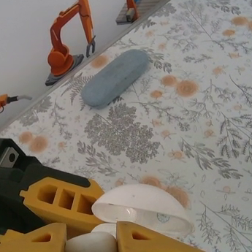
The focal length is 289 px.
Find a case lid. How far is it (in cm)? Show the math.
Pixel: (144, 207)
Endpoints: (99, 197), (190, 217)
Size in the image = √((190 − 99)² + (217 − 197)²) = 93 px
Physical size ≈ 4.3 cm
Depth = focal length × physical size / size in the image = 289 × 4.3 / 93 = 13.4 cm
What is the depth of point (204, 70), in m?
0.55
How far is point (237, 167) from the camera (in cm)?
42.4
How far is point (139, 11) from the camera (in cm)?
78.1
